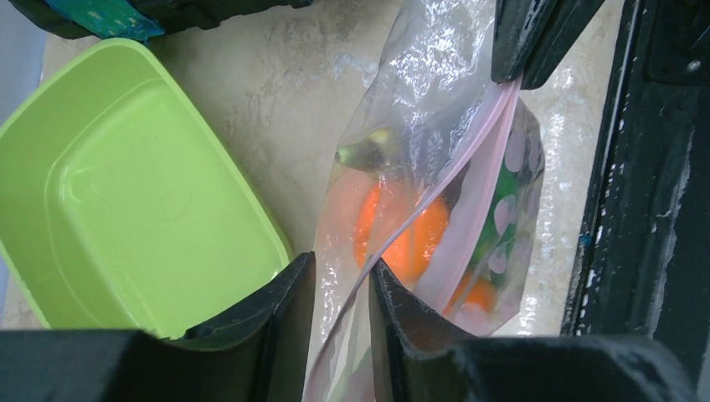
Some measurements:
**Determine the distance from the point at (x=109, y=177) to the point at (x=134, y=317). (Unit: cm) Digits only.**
18.3

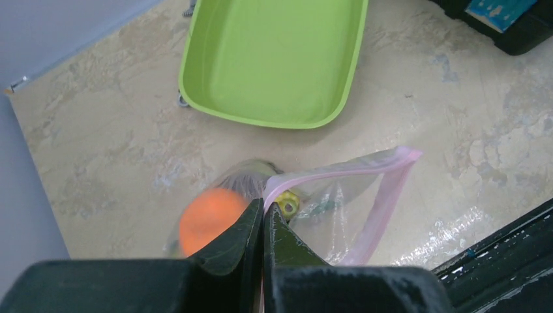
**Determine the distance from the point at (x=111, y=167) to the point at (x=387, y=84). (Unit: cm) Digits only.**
53.7

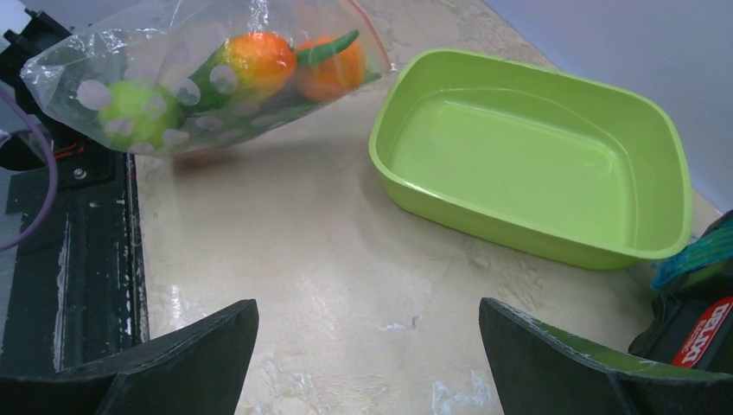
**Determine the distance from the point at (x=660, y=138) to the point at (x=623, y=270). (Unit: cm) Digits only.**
18.0

